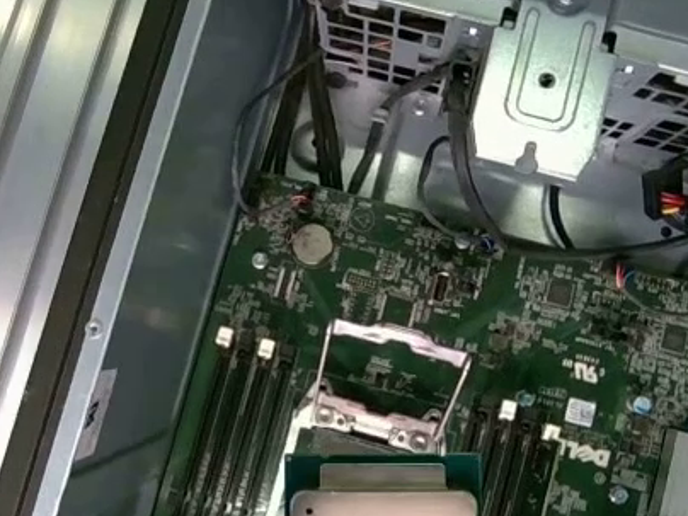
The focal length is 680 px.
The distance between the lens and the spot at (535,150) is 25.5 cm.
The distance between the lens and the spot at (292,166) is 35.8 cm.
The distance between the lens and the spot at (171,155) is 22.9 cm.
